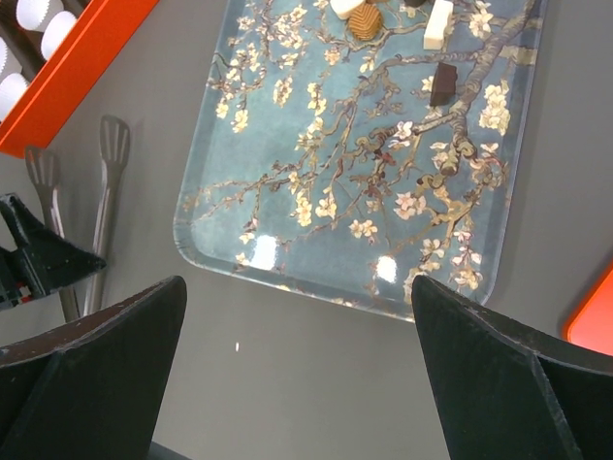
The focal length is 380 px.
Point (573,204) closer than 40cm to the lens? True or false? Answer: True.
please estimate depth for point (479,150) Answer: 31.0cm.
How far is point (139,20) from where the picture was taken? Answer: 48.5cm.
Estimate the real-world distance between point (350,174) and point (117,10). Answer: 36.4cm.
What's the distance from my viewpoint to point (168,397)? Answer: 39.1cm.
Work out how far point (350,174) is from the camera's viewpoint. Answer: 34.7cm.
Is point (117,10) less than 90cm from the camera? True or false? Answer: True.
